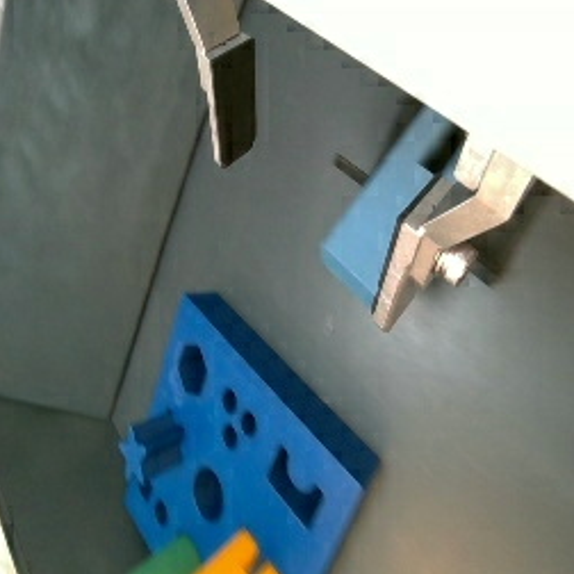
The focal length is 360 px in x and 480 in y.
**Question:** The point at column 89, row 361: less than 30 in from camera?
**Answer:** Yes.

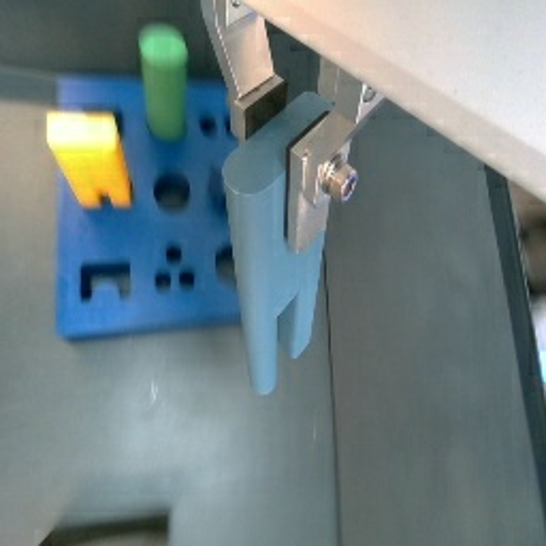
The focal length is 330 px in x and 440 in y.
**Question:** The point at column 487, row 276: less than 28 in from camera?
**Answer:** Yes.

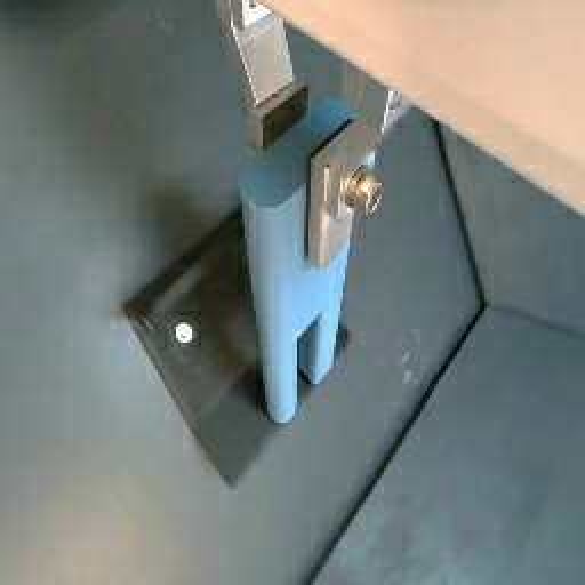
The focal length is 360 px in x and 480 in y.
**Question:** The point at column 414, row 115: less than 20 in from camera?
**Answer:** Yes.

